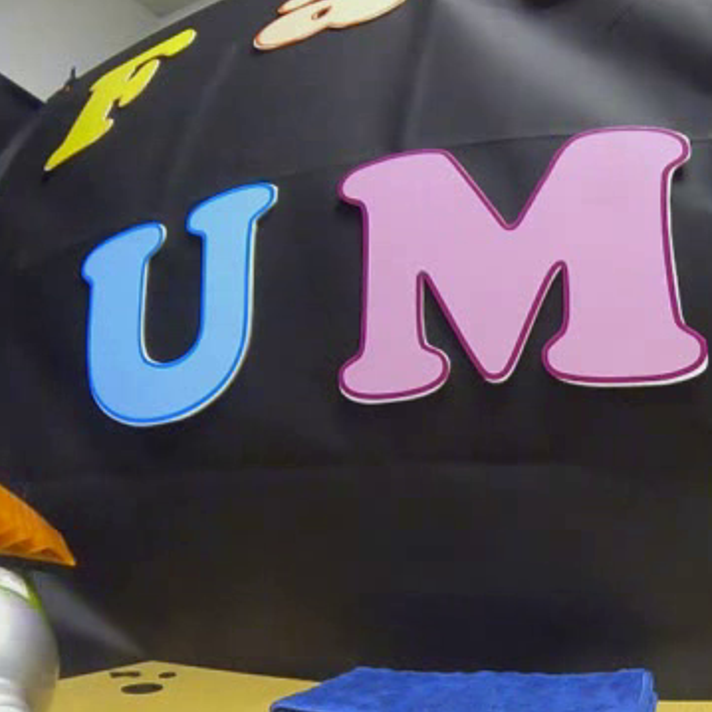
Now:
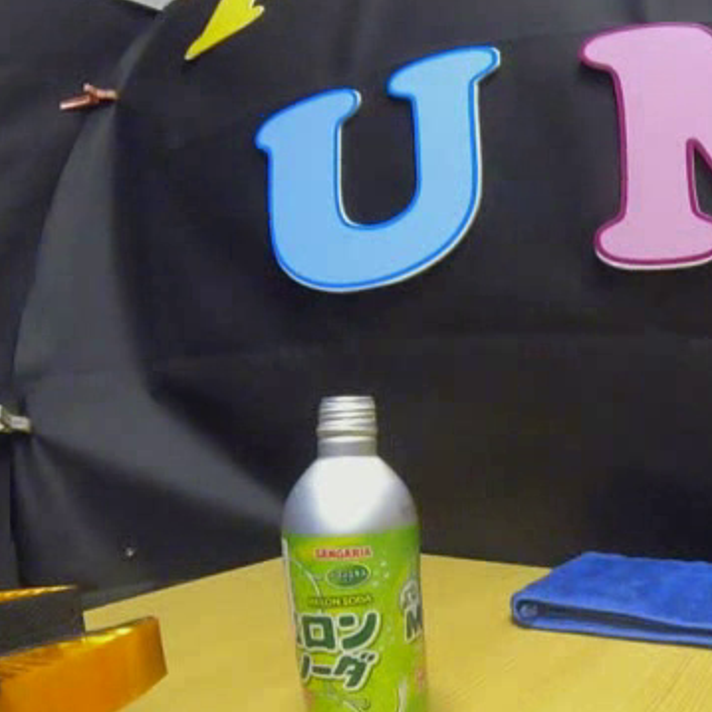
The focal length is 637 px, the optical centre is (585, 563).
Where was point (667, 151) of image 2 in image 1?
[400, 285]
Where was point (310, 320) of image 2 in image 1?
[118, 448]
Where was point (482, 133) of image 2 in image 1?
[256, 271]
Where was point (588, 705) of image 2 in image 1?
out of view
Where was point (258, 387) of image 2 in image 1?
[76, 512]
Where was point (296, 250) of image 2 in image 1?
[106, 385]
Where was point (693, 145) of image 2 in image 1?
[422, 277]
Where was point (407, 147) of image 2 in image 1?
[196, 286]
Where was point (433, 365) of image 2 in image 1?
[215, 495]
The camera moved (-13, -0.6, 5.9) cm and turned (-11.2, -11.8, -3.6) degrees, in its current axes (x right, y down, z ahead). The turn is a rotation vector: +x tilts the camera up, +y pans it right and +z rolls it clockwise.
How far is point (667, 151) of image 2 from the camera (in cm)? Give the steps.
Match in image 1: (400, 285)
Lens distortion: too large to triangulate
Depth by eye ≈ 49.5 cm
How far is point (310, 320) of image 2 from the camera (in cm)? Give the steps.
Match in image 1: (118, 448)
Lens distortion: too large to triangulate
Depth by eye ≈ 70.1 cm
